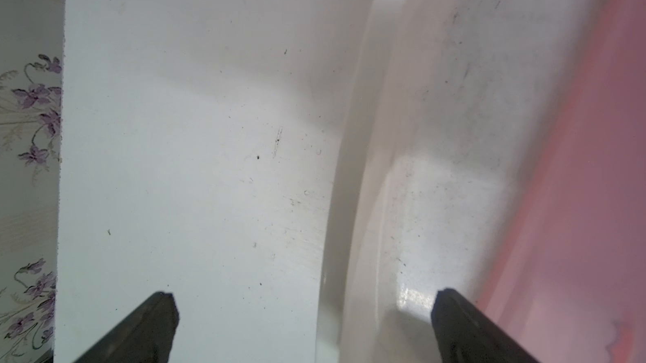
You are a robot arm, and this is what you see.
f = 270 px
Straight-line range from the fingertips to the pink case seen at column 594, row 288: 0.15 m.
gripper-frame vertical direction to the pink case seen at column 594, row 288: Down.
